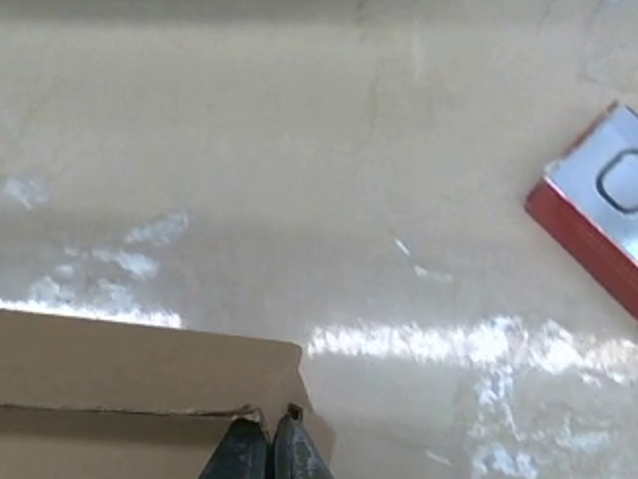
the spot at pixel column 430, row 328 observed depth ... 36.0cm
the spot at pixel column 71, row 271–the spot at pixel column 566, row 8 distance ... 27.0cm
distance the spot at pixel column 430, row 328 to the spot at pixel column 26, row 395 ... 23.3cm
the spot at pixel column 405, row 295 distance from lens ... 36.4cm
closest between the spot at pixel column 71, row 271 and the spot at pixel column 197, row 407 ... the spot at pixel column 197, row 407
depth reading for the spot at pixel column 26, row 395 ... 15.7cm
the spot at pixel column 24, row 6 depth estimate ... 41.2cm
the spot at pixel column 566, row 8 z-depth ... 39.0cm
